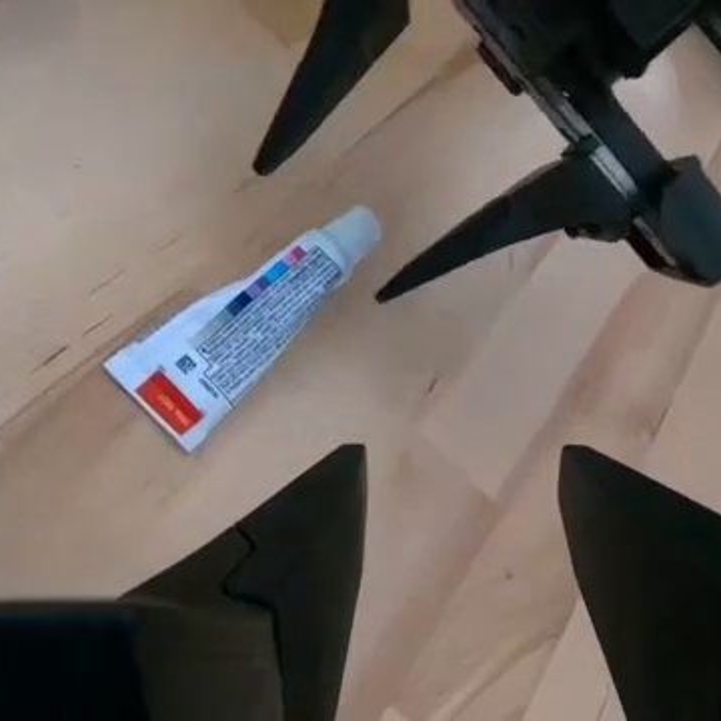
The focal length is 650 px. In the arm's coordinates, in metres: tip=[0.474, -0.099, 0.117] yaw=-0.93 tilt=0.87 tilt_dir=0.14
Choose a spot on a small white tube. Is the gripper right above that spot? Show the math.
Small white tube: at (195, 363)
Where the gripper would land: (260, 549)
Offset right in the picture ≈ -0.028 m
Offset up in the picture ≈ 0.055 m
Picture right, in the arm's axes = (cos(yaw), sin(yaw)) = (cos(-0.93), sin(-0.93)) = (0.598, -0.802)
Picture up, in the arm's axes = (-sin(yaw), cos(yaw)) = (0.802, 0.598)
Move = offset right * picture right + offset up * picture up = -0.028 * (0.598, -0.802) + 0.055 * (0.802, 0.598) = (0.027, 0.055) m
Goal = tip + move = (0.474, -0.099) + (0.027, 0.055) = (0.501, -0.044) m
Distance to move = sqrt(0.027^2 + 0.055^2) = 0.061 m
Lined up (within 0.02 m)? 0.061 >= 0.02, so no
